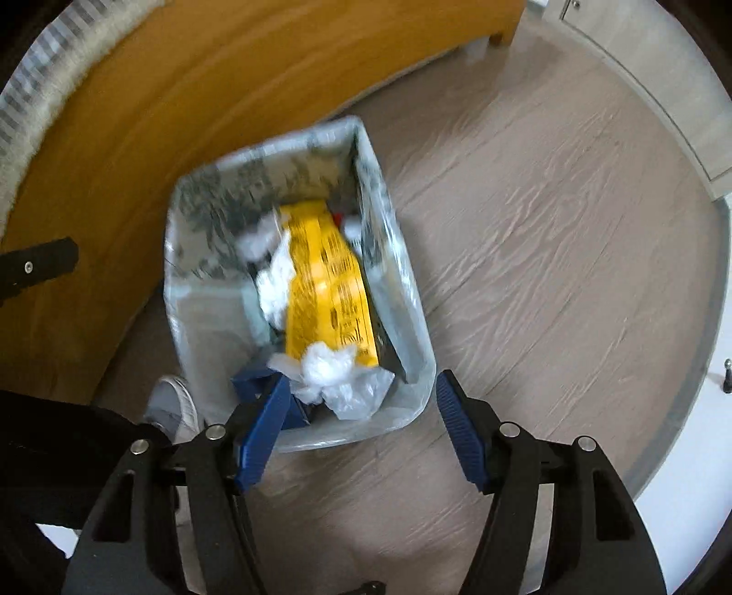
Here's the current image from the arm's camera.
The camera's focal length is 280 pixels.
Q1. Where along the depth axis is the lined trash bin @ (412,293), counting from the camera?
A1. About 0.193 m from the camera.

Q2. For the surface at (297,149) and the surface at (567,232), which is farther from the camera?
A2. Farther: the surface at (567,232)

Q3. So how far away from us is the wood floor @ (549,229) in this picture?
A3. It's 0.373 m away.

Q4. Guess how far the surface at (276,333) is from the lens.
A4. It's 0.330 m away.

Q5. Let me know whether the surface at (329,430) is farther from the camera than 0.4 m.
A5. no

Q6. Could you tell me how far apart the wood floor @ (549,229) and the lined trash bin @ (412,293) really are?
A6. That's roughly 0.340 m.

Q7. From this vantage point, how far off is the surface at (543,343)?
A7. Its depth is about 0.360 m.

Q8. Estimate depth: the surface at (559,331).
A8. It's about 0.358 m away.

